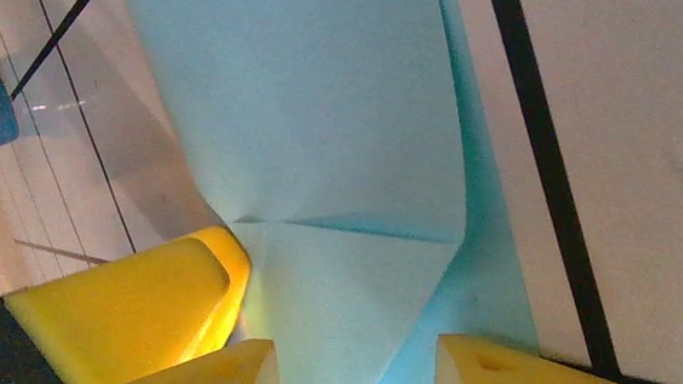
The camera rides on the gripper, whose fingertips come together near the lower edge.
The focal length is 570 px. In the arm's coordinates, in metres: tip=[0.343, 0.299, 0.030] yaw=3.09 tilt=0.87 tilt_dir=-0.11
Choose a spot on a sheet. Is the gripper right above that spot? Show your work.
Sheet: pixel (301, 24)
Going straight down, the gripper lands at: (419, 324)
Gap right in the image ≈ -0.029 m
Gap up in the image ≈ 0.050 m
Image right, in the arm's axes = (cos(yaw), sin(yaw)) = (cos(3.09), sin(3.09)) = (-0.999, 0.052)
Image up, in the arm's axes = (-sin(yaw), cos(yaw)) = (-0.052, -0.999)
Move = gap right * image right + gap up * image up = -0.029 * (-0.999, 0.052) + 0.050 * (-0.052, -0.999) = (0.026, -0.051) m
Target = tip + move = (0.343, 0.299) + (0.026, -0.051) = (0.369, 0.248) m
Distance to move = sqrt(0.026^2 + (-0.051)^2) = 0.057 m
Lined up (within 0.02 m)? 0.057 >= 0.02, so no
